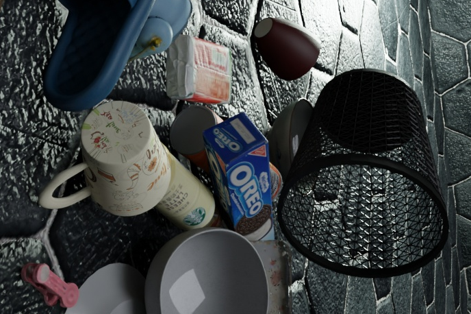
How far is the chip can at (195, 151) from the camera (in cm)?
80.5
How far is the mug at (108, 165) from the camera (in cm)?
55.3
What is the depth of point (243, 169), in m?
0.719
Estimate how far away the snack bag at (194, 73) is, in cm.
77.9
